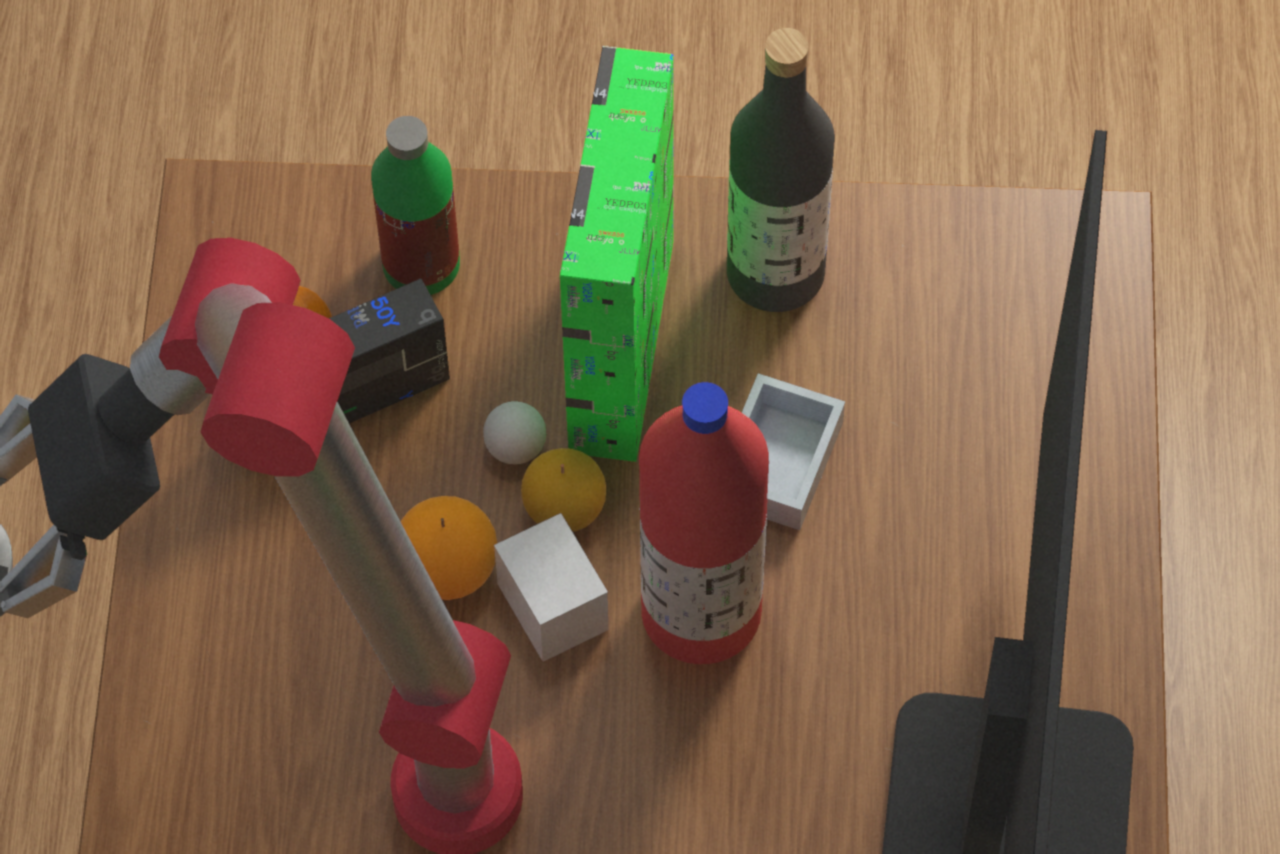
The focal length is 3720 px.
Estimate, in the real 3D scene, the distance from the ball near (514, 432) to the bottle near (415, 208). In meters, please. 0.18
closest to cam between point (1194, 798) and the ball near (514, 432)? ball near (514, 432)
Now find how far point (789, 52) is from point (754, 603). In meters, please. 0.39
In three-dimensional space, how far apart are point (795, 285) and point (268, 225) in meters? 0.41
